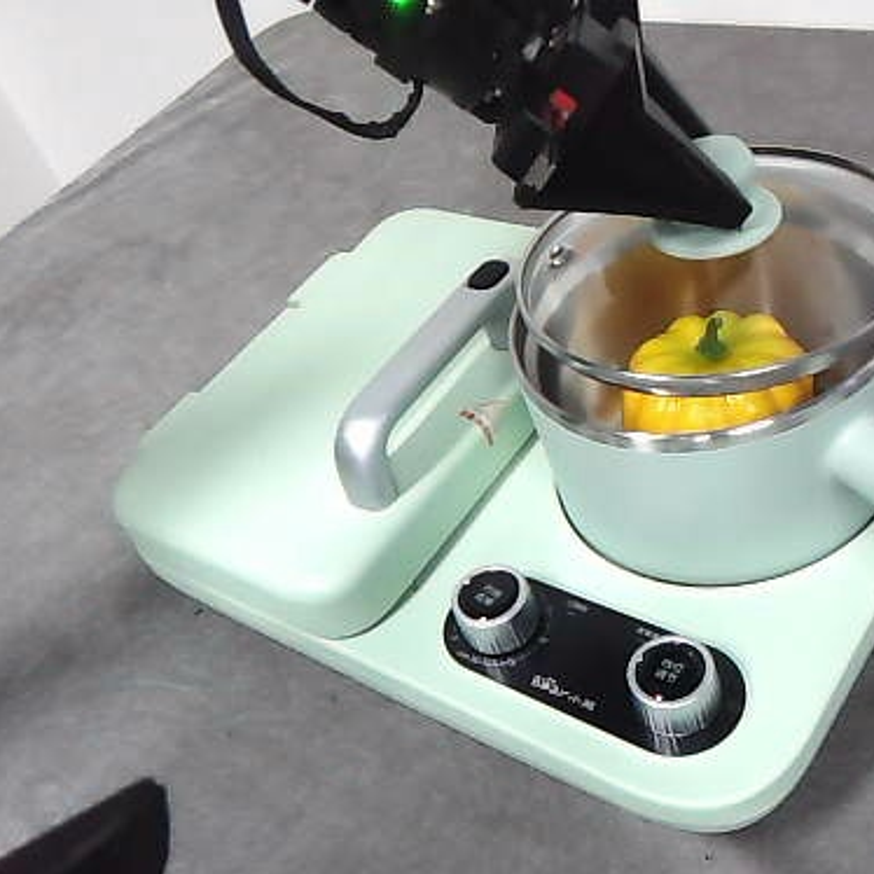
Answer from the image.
Q1. how far till the fingertips are even with the long side handle at (477, 304)
A1. 376 millimeters.

Q2. If I want the fingers aimed exactly at the long side handle at (477, 304), how do I shift them without going forward?
A2. Left: 24 millimeters and up: 7 millimeters.

